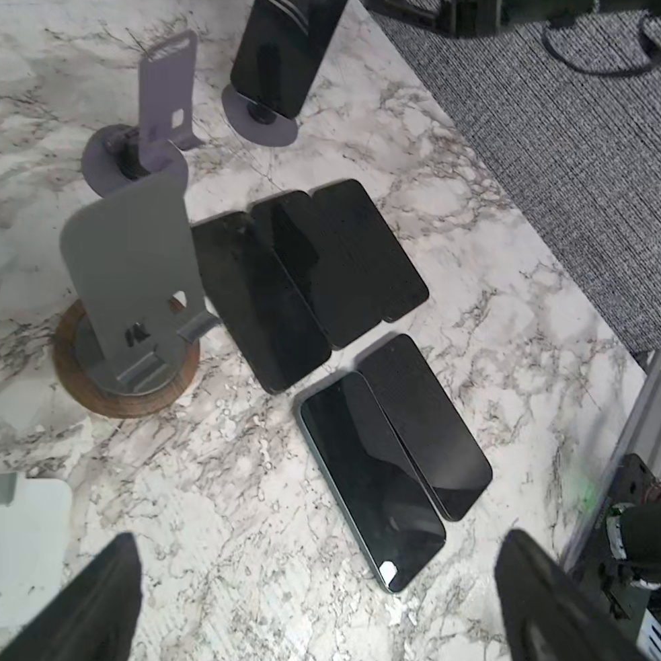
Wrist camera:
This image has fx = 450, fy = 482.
Q1. Relative to where the black phone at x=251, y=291 is, is the grey phone stand at x=126, y=344 farther from the lens or closer to it?
A1. closer

Q2. in the image, relative to the grey phone stand at x=126, y=344, is the black phone left or right?
A2. right

